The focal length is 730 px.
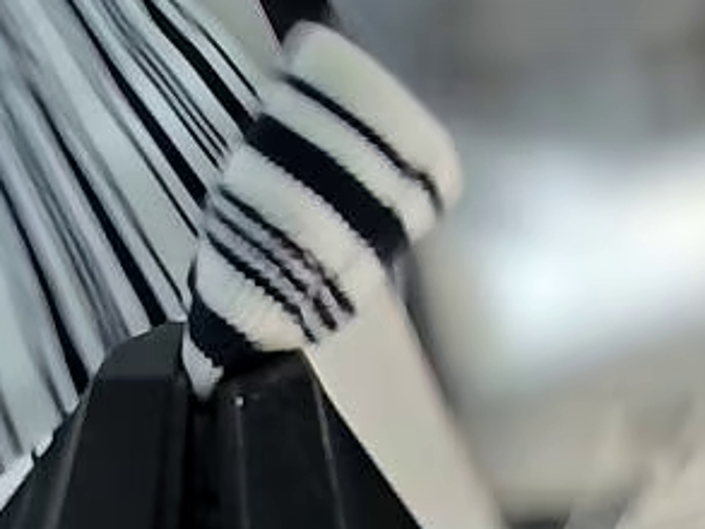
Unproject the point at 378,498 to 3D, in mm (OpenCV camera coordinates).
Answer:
(2, 20, 63)

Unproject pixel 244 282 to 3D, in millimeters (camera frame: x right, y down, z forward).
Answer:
(-11, 2, 71)

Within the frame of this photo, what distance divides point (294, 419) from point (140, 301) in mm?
102

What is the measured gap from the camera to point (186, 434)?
0.07 meters

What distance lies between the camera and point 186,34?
19.7 cm

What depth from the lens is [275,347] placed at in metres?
0.07

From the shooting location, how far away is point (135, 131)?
18.5 centimetres

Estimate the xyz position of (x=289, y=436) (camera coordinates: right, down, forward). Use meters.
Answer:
(-0.006, 0.016, 0.065)

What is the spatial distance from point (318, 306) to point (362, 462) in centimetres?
1.6

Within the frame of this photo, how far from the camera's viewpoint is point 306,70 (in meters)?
0.08

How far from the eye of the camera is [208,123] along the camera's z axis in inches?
6.90

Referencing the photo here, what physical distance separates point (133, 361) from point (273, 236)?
0.02 m

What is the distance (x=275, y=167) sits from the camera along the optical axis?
0.07 meters

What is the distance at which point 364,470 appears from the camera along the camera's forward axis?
6.5 centimetres

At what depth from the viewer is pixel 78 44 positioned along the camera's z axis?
20.8 centimetres
